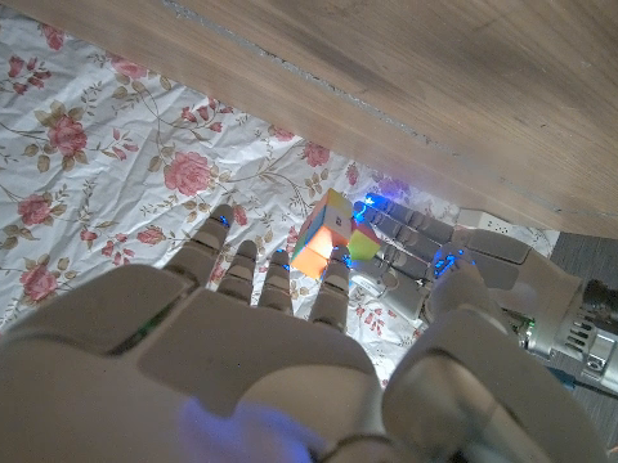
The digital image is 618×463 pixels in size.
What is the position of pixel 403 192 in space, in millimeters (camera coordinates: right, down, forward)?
(234, -89, 719)

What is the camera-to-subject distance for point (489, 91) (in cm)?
26.7

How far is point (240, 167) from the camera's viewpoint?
0.582 meters

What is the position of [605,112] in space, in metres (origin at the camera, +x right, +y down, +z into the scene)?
(0.247, -0.091, 0.245)

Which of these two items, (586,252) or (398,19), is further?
(586,252)

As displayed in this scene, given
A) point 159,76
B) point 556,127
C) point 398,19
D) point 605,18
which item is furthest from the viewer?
point 159,76

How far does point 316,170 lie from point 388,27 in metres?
0.408

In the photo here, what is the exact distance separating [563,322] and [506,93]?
18.1 cm

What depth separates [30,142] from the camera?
1.526ft

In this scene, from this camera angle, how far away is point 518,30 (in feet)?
0.637

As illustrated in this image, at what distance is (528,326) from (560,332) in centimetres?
1.8

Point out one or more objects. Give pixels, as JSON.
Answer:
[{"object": "cube", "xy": [326, 238]}]

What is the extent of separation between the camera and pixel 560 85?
0.231 meters

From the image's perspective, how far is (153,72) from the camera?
0.507 m

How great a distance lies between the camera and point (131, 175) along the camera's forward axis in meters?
0.517

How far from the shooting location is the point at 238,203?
0.588 m

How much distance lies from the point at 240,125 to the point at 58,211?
1.119 ft
